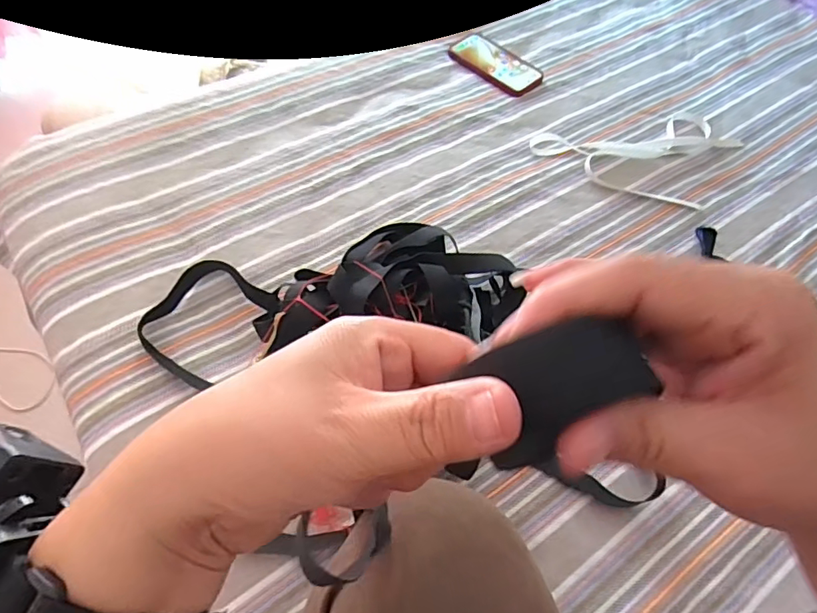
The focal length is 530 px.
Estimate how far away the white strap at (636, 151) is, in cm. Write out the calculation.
Opposite edges: (529, 140), (742, 146)
Actual span across the view ≈ 33.2 cm
Span in the image = √((742 - 529)² + (146 - 140)²) = 213 px
Distance = focal length · actual span / span in the image = 530 · 33.2 / 213 = 82.6 cm
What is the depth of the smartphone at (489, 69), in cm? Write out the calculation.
Opposite edges: (457, 41), (534, 88)
Actual span across the view ≈ 15.5 cm
Span in the image = √((534 - 457)² + (88 - 41)²) = 90 px
Distance = focal length · actual span / span in the image = 530 · 15.5 / 90 = 91.3 cm
